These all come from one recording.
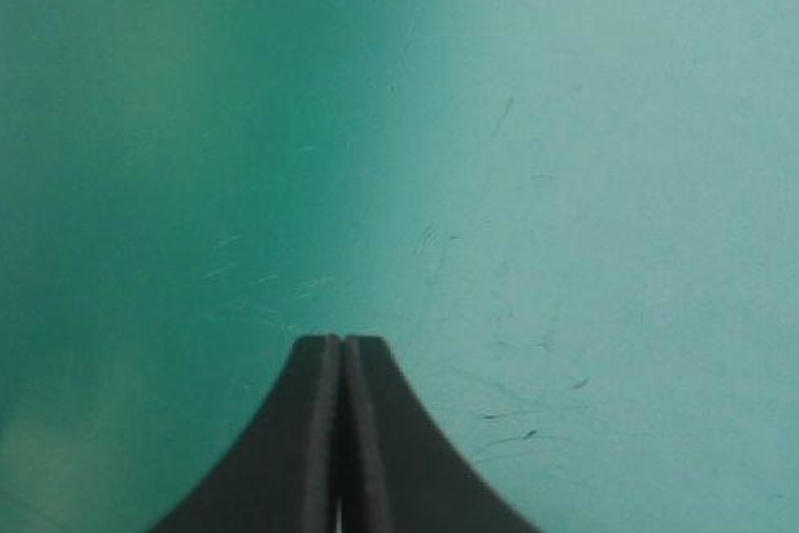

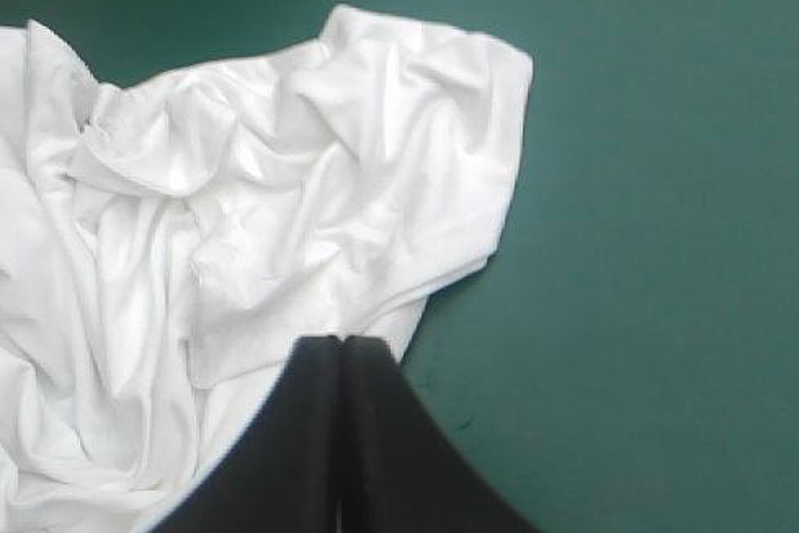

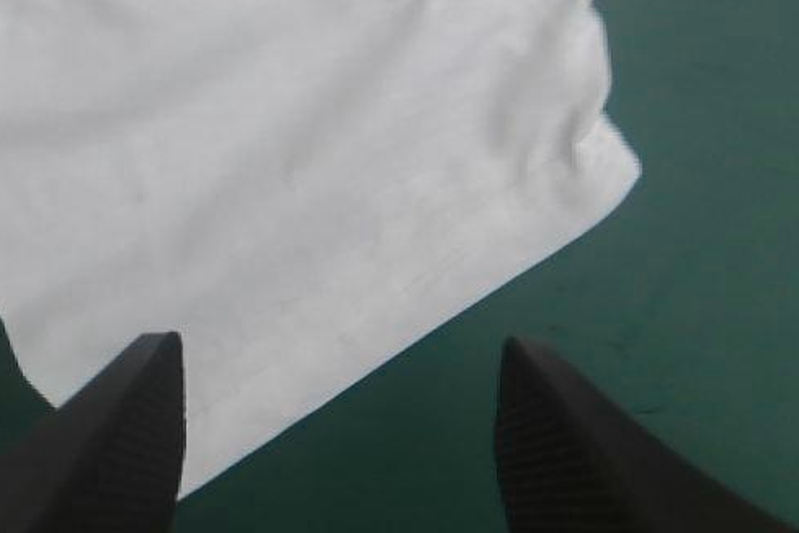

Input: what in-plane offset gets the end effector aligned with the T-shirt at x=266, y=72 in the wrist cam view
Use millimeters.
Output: Left: 21 millimeters, then up: 20 millimeters
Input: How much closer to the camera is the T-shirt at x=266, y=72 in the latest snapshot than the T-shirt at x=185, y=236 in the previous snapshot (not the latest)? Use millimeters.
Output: 168 millimeters
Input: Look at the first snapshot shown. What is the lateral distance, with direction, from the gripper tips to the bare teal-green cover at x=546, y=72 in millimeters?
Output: Right: 115 millimeters
